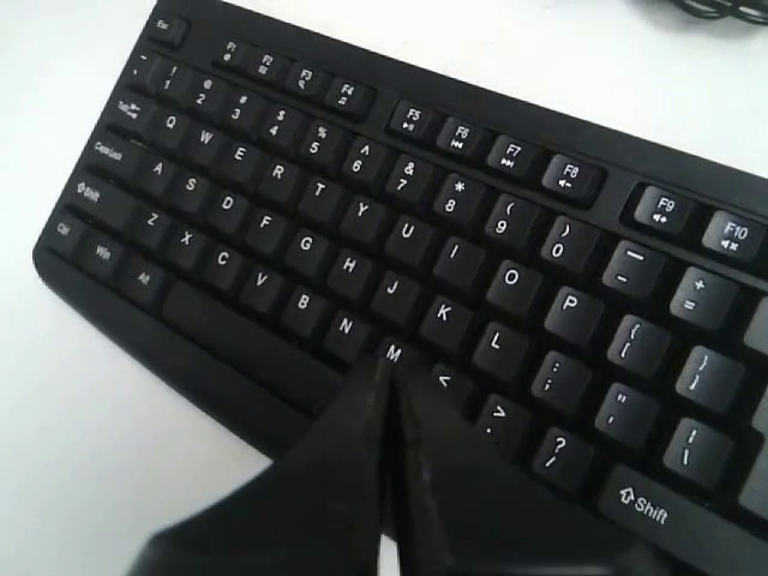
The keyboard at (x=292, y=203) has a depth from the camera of 0.218 m.
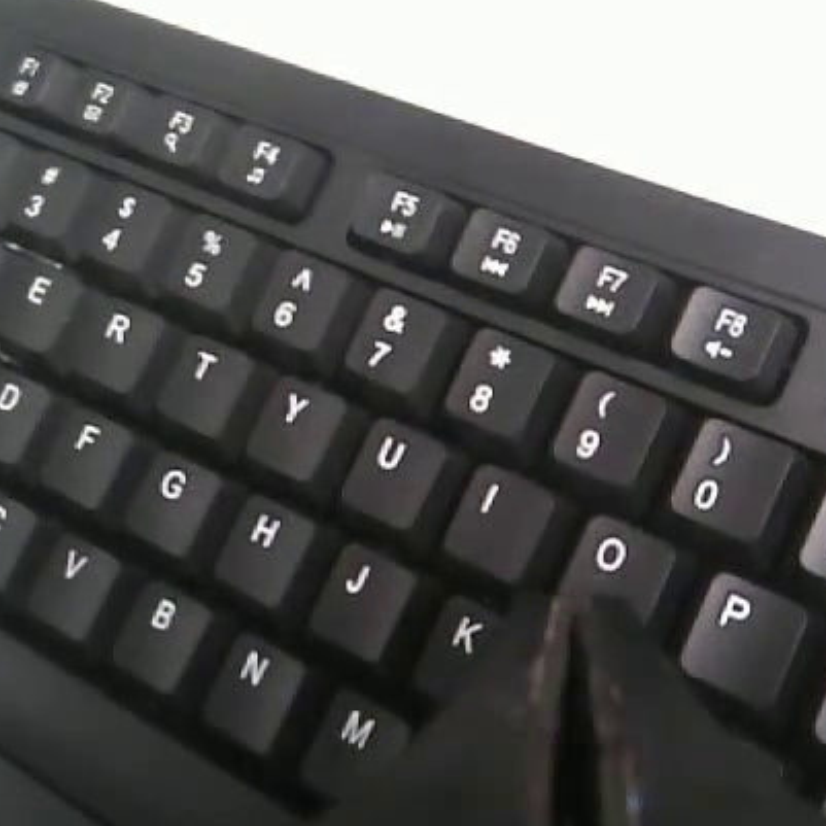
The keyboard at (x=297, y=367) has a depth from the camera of 0.168 m.
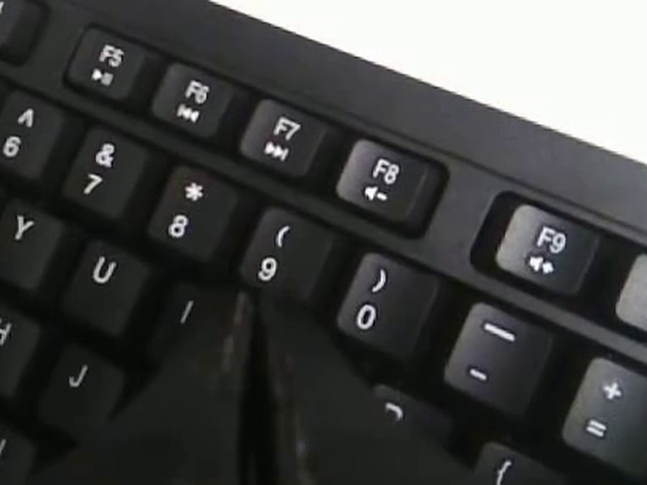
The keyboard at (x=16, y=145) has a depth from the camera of 0.153 m.
